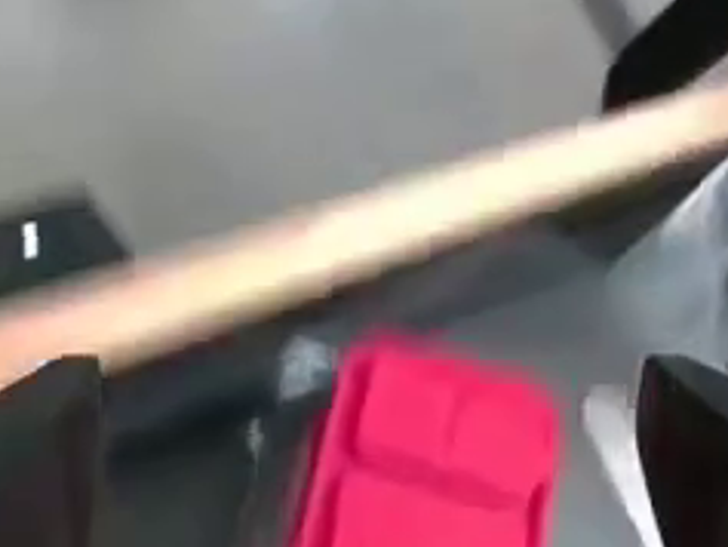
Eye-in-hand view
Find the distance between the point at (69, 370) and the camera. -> Roughly 0.097 m
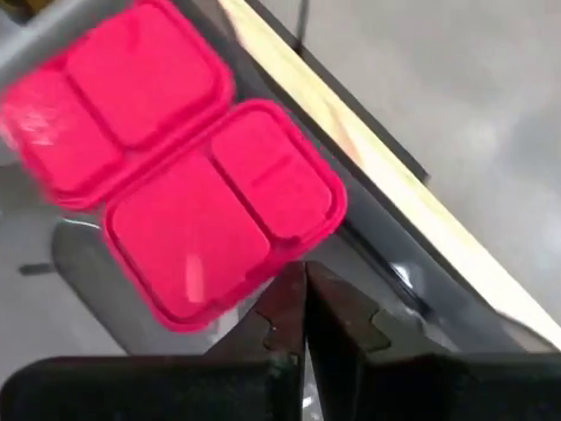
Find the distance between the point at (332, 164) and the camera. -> Roughly 0.176 m
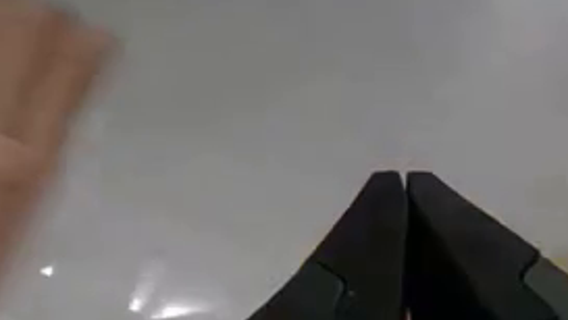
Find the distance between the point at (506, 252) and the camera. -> Roughly 0.075 m
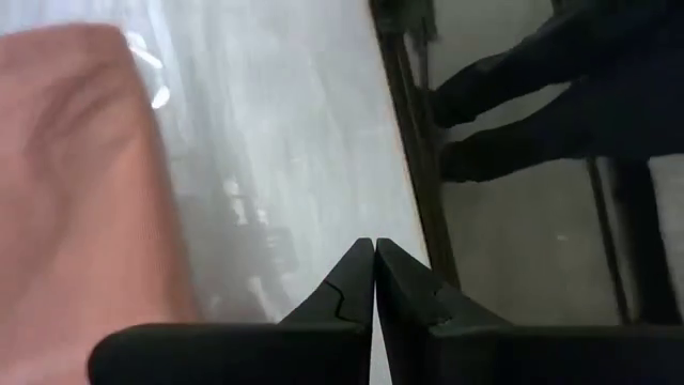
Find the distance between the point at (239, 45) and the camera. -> Roughly 0.208 m
